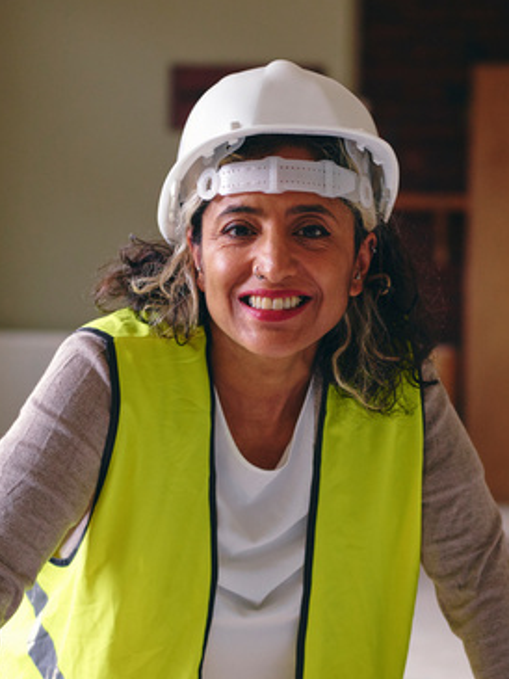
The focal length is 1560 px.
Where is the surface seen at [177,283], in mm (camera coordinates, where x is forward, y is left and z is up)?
(1671, 82, 59)

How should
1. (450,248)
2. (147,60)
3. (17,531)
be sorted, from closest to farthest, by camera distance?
(17,531) < (147,60) < (450,248)

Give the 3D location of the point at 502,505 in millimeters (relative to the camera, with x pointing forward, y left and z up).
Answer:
(7343, -1168, -778)

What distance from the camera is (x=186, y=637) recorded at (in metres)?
1.55

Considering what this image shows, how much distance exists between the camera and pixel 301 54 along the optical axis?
6.22 meters

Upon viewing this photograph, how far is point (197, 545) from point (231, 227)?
12.8 inches

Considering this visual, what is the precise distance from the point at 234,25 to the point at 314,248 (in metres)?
4.79

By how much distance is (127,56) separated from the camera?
248 inches

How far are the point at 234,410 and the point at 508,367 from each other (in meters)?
5.89

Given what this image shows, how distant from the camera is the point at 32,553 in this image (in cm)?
145

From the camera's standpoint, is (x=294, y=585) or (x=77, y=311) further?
(x=77, y=311)

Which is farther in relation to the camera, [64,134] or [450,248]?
[450,248]

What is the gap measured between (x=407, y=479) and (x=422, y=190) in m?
6.40

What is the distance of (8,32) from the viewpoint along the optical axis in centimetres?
636

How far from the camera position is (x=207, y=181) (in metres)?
1.63

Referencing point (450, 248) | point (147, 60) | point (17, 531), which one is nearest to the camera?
point (17, 531)

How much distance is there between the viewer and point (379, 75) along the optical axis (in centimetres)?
800

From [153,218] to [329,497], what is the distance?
15.3 ft

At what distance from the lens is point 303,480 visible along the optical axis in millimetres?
1632

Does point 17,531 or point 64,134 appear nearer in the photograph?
point 17,531

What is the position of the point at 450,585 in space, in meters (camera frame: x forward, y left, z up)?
(1.62, -0.20, -0.26)

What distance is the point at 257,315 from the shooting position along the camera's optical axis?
156 centimetres

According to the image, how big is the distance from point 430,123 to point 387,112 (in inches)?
9.1
